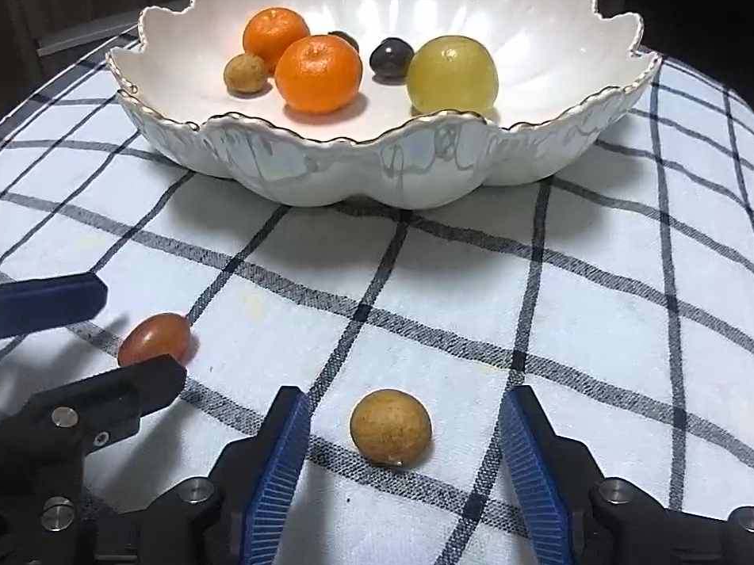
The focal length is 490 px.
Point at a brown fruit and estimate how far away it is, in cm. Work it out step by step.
Location: (390, 427)
Edges: (349, 429), (432, 429)
Size in the image = 432 - 349 = 83 px
Physical size ≈ 2.3 cm
Distance from the camera = focal length · physical size / size in the image = 490 · 2.3 / 83 = 13.6 cm
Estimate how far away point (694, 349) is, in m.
0.161
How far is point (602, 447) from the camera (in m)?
0.139
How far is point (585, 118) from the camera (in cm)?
15.7
